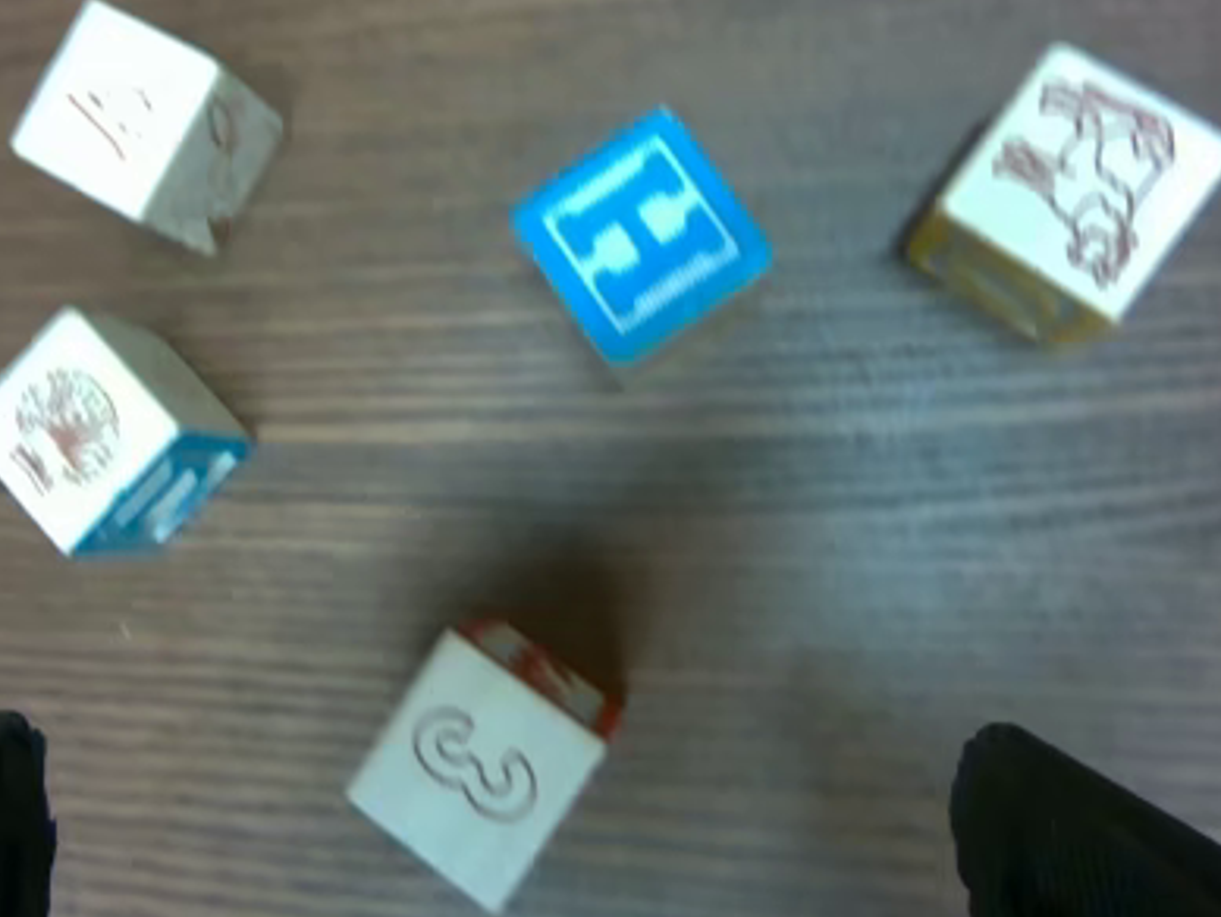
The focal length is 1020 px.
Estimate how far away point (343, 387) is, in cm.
19.7
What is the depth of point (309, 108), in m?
0.206
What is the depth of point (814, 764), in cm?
17.4
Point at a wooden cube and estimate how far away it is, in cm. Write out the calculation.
Location: (488, 752)
Edge pixels: (402, 703), (564, 811)
Apparent size = sqrt((564 - 402)^2 + (811 - 703)^2) = 195 px
Real size ≈ 2.9 cm
Distance from the camera = focal length * real size / apparent size = 1020 * 2.9 / 195 = 15.2 cm
